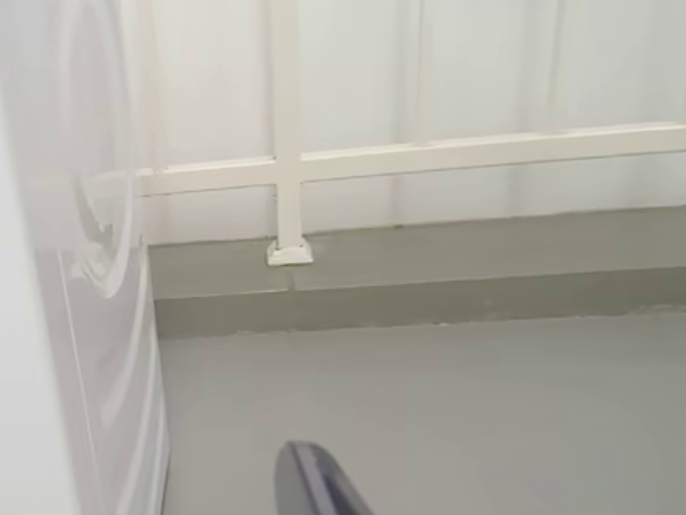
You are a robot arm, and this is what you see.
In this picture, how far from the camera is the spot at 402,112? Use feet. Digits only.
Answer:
4.6
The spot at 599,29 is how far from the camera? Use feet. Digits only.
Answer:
4.5
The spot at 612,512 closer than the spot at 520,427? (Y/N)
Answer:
Y
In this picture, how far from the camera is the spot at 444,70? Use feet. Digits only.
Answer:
4.5
